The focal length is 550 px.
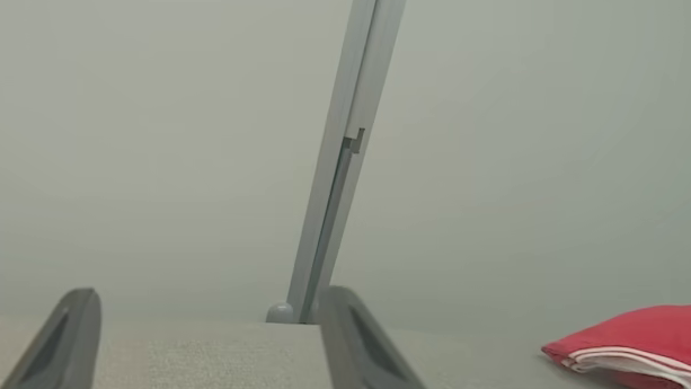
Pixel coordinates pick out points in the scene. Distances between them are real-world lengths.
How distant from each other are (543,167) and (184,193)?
527mm

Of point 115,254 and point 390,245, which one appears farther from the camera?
point 390,245

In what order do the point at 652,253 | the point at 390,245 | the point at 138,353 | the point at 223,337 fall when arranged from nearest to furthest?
the point at 138,353 < the point at 223,337 < the point at 390,245 < the point at 652,253

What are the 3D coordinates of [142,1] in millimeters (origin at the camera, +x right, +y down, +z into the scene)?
(-222, -214, 604)

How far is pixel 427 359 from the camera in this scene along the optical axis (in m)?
0.477

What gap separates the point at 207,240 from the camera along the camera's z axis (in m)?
0.717

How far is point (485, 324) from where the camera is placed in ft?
3.141

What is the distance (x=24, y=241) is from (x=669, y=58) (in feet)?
3.020

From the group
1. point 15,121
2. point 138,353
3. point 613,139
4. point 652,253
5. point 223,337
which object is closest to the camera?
point 138,353

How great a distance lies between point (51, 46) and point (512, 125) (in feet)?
2.016

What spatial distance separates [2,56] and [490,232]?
0.708 m

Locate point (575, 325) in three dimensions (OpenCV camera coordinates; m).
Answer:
(0.386, 0.227, 1.020)

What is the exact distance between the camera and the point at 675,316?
0.552m

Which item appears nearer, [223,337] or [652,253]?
[223,337]

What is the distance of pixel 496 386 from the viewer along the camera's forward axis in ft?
1.484

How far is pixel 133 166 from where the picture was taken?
2.129 feet

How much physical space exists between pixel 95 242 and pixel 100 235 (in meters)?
0.013

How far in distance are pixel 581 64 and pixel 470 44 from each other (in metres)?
0.174

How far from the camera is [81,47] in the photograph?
58.9 centimetres

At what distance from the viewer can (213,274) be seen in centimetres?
73.5

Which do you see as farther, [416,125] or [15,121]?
[416,125]

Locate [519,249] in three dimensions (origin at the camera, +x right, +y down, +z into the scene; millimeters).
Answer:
(263, 89, 928)

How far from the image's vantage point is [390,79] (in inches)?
30.05
